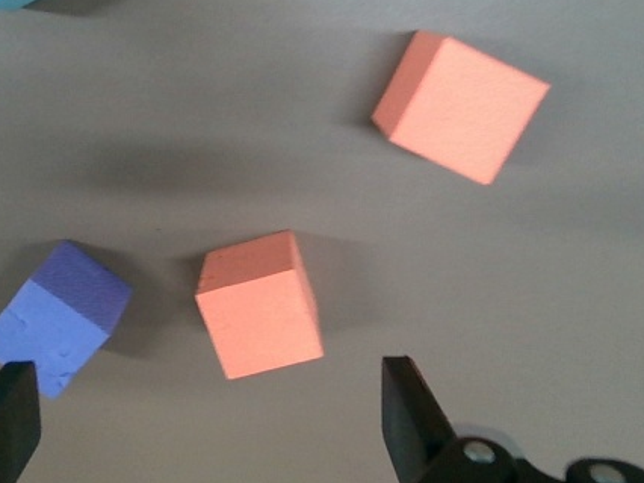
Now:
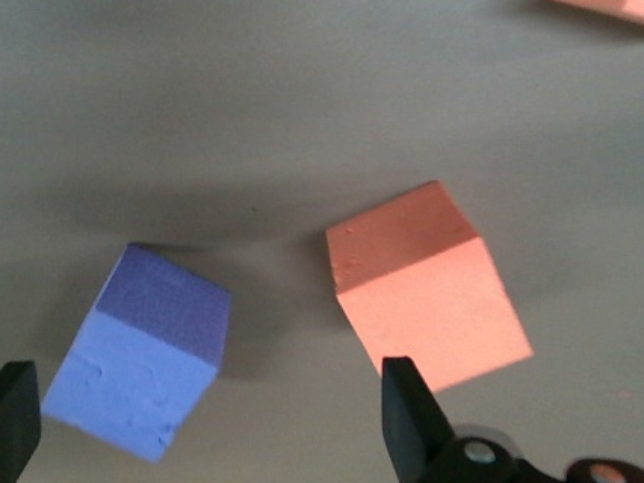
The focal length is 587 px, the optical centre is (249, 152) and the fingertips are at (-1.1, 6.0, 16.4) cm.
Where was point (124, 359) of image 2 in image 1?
[44, 319]
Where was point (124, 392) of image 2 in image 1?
[40, 343]
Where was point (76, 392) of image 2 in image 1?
[5, 337]
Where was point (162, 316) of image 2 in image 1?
[77, 293]
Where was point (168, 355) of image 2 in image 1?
[76, 321]
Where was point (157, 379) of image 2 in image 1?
[65, 337]
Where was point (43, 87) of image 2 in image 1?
[21, 117]
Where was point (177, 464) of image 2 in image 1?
[67, 401]
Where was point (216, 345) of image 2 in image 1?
[111, 320]
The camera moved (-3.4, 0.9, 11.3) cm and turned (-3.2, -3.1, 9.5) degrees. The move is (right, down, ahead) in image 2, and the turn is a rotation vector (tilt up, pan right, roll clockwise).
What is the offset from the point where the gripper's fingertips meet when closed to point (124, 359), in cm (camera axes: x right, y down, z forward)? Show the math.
In image 1: (44, 319)
Lens distortion: small
With the camera's turn undone = (44, 319) rotated by (3.2, 3.1, -9.5) degrees = (108, 310)
Disparity in y = 310 - 359 = -49 px
Pixels from centre = 310 - 152 = 158 px
Depth = (focal length * move down - pixels from centre * move ahead) / disparity = (587 * 0.9 - 158 * 11.3) / (-49) = (528.3 - 1785.4) / (-49) = -1257.1 / (-49) = 25.7 cm
Right of the camera = (x - centre x) * depth / focal length = (124 - 249) * 25.7 / 587 = -5.5 cm
Down from the camera = (y - centre y) * depth / focal length = (359 - 152) * 25.7 / 587 = 9.1 cm
Offset = (right, down, depth) - fingertips = (-5.5, 9.1, 25.7) - (-1.1, 6.0, 16.4) = (-4.4, 3.1, 9.3) cm
Between the fingers? no
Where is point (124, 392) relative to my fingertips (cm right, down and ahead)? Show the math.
In image 1: (40, 343)
Lens distortion: small
With the camera's turn undone = (40, 343) rotated by (3.2, 3.1, -9.5) degrees = (109, 333)
Disparity in y = 333 - 392 = -59 px
Pixels from centre = 333 - 152 = 181 px
Depth = (focal length * move down - pixels from centre * move ahead) / disparity = (587 * 0.9 - 181 * 11.3) / (-59) = (528.3 - 2045.3) / (-59) = -1517 / (-59) = 25.7 cm
Right of the camera = (x - centre x) * depth / focal length = (124 - 249) * 25.7 / 587 = -5.5 cm
Down from the camera = (y - centre y) * depth / focal length = (392 - 152) * 25.7 / 587 = 10.5 cm
Offset = (right, down, depth) - fingertips = (-5.5, 10.5, 25.7) - (-1.1, 6.0, 16.4) = (-4.4, 4.5, 9.3) cm
Between the fingers? no
